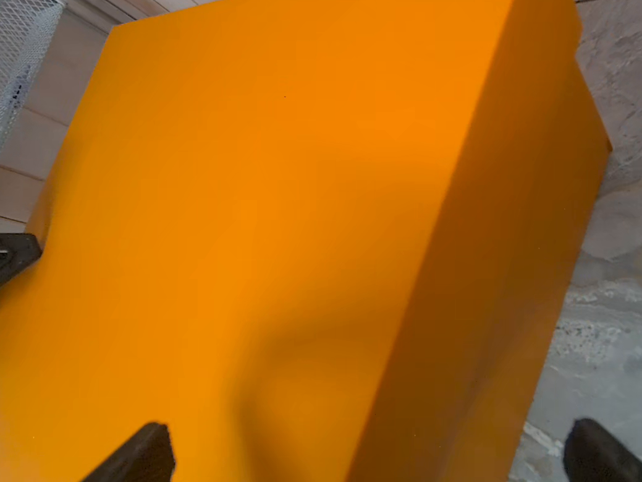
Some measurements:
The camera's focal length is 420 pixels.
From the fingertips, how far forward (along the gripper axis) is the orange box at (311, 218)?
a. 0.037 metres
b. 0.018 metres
a. 0.037 metres
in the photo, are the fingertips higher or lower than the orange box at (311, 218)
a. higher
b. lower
b. lower
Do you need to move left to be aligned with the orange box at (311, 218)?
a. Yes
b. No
a. Yes
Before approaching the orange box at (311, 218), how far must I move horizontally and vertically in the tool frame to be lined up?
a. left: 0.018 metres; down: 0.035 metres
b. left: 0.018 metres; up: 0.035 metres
b. left: 0.018 metres; up: 0.035 metres
